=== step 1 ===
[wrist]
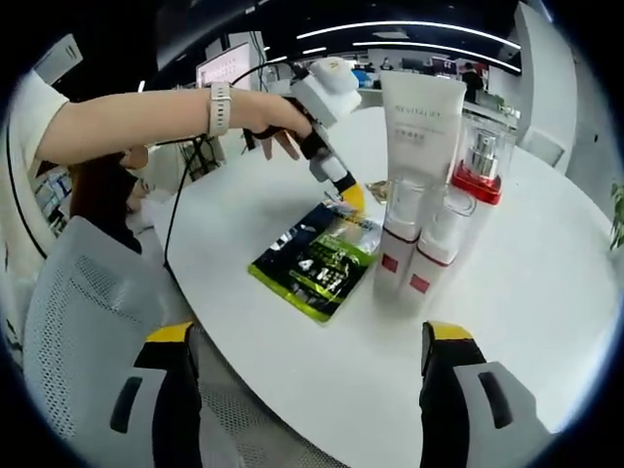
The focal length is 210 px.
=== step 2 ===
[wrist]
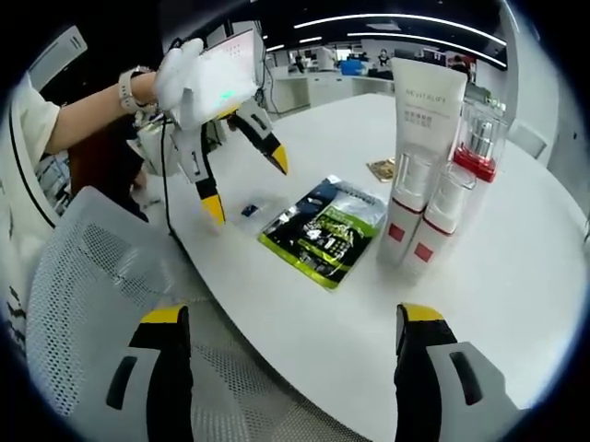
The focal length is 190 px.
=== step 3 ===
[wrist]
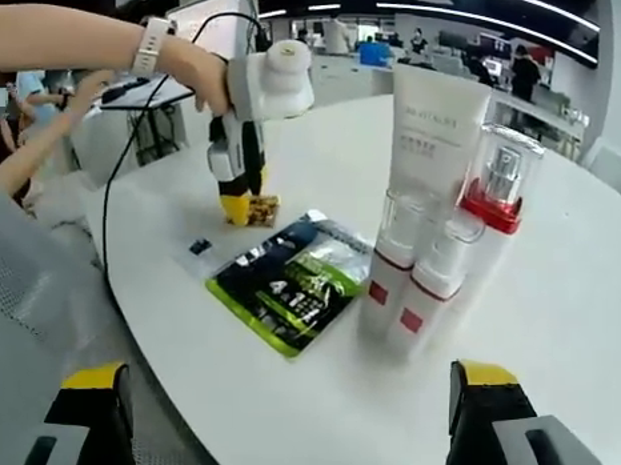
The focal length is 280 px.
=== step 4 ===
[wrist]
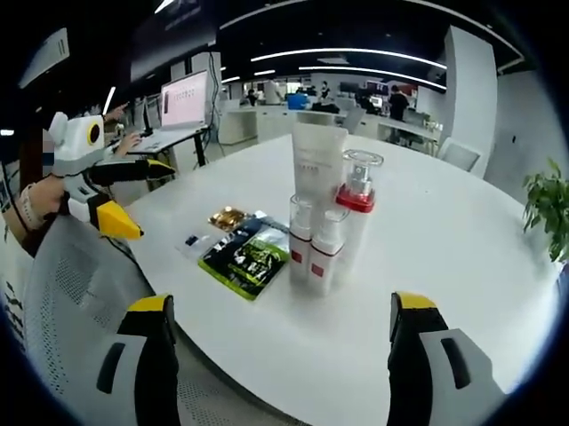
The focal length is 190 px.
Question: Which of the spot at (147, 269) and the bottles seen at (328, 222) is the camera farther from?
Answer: spot at (147, 269)

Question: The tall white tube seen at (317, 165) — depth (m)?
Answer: 0.182

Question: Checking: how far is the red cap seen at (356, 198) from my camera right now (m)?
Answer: 0.167

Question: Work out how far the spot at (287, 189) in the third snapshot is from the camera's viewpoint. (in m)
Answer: 0.396

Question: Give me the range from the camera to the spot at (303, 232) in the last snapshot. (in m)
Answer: 0.190

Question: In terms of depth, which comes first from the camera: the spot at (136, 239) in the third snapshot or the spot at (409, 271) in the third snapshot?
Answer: spot at (409, 271) in the third snapshot

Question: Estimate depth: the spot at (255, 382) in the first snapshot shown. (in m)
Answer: 0.142

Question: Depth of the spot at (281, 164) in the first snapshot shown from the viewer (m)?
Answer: 0.459

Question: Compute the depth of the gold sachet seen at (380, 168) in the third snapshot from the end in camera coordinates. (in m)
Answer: 0.313

